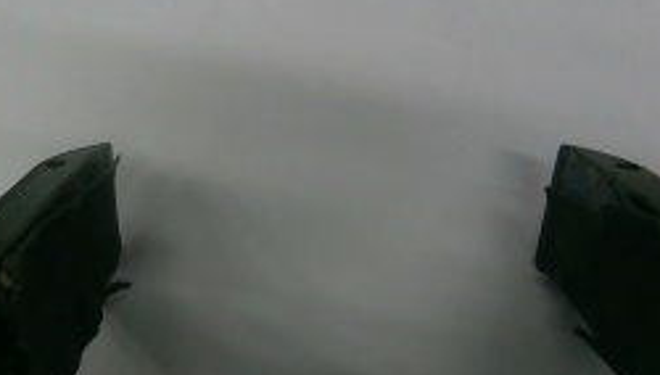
What depth would a depth sensor at the camera report for the point at column 186, row 236 (centimeters)? Round it.
Roughly 13 cm.
Tell me the distance from the viewpoint to the point at column 553, row 289. (in centimeters) Round it.
Roughly 11 cm.
Which sits in front relative to the camera, the point at column 336, row 368 or the point at column 281, row 46?
The point at column 336, row 368.
How far is the point at column 275, row 3 from where the picture was taken (centimeters)? Round it.
Roughly 16 cm.
Camera-to-point at column 479, row 159 range (centimeters)? Round it.
Roughly 13 cm.
